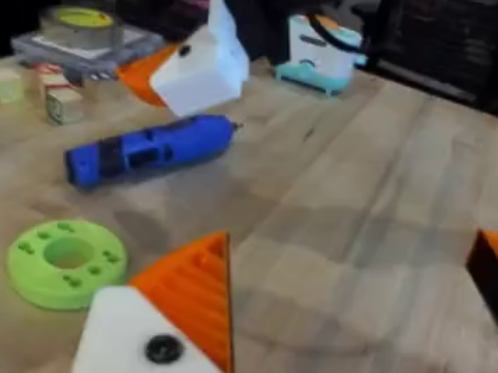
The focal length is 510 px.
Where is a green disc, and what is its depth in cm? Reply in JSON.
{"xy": [66, 256], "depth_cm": 41.3}
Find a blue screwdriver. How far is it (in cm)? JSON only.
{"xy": [157, 148], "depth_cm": 51.9}
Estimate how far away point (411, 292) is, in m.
0.464
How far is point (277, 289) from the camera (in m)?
0.436
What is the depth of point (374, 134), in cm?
72.9
